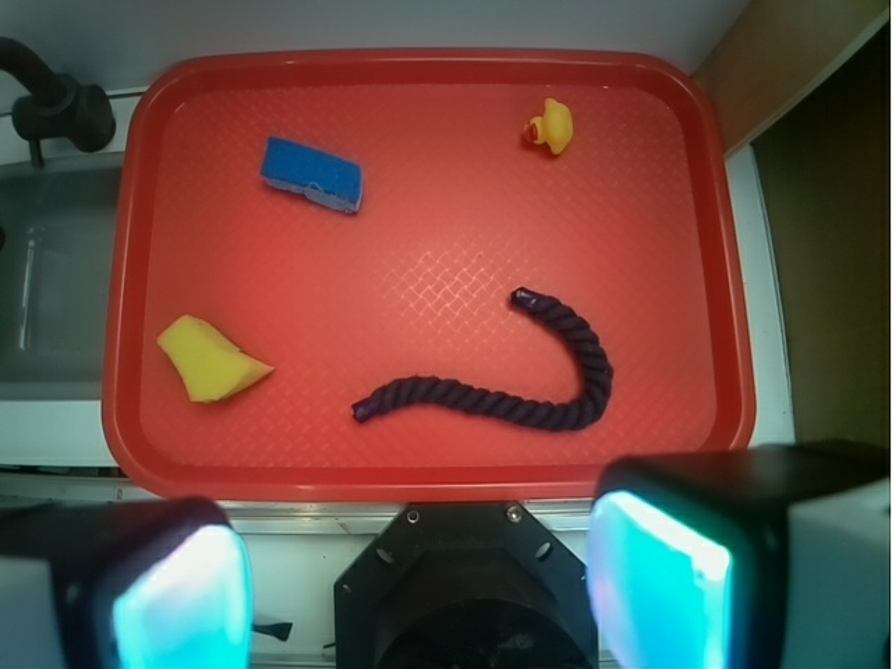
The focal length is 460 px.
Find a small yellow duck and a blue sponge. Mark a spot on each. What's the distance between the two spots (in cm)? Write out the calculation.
Small yellow duck: at (549, 127), depth ≈ 29.3 cm
Blue sponge: at (311, 172), depth ≈ 28.4 cm
Difference across the image ≈ 15.5 cm
Depth difference = 29.3 - 28.4 = 0.9 cm
Total distance = sqrt(difference across the image^2 + depth difference^2) = sqrt(15.5^2 + 0.9^2) = 15.5 cm
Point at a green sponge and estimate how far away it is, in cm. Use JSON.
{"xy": [211, 363], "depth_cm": 26.1}
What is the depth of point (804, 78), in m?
0.225
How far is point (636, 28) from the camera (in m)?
0.291
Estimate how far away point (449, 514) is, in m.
0.263
